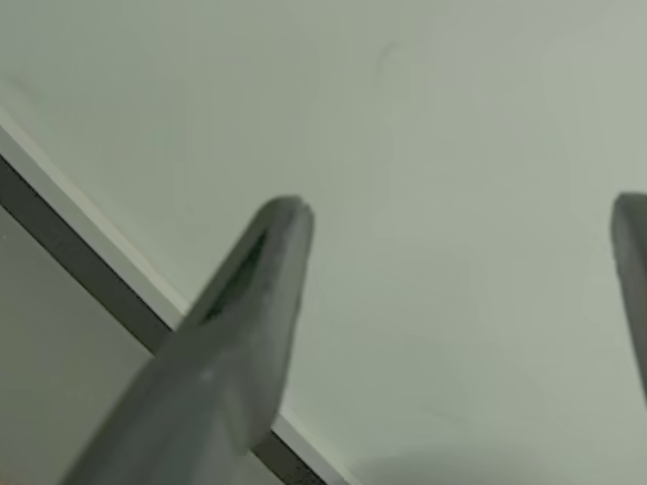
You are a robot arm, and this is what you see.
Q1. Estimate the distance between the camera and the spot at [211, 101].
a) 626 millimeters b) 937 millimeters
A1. a

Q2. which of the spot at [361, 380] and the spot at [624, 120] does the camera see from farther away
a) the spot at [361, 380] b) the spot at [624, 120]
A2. a

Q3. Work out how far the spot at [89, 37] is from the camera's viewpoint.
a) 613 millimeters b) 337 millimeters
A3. a

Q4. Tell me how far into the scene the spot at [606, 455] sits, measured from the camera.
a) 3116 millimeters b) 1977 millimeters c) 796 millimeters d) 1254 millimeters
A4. c

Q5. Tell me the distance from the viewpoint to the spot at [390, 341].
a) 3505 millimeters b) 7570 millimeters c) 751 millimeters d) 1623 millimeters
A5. c

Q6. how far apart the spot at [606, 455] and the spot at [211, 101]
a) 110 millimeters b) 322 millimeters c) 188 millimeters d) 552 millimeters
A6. d

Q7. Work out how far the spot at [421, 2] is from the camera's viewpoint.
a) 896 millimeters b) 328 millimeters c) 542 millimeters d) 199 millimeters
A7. c

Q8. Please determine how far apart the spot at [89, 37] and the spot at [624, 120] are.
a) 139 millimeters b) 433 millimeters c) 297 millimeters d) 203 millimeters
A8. b

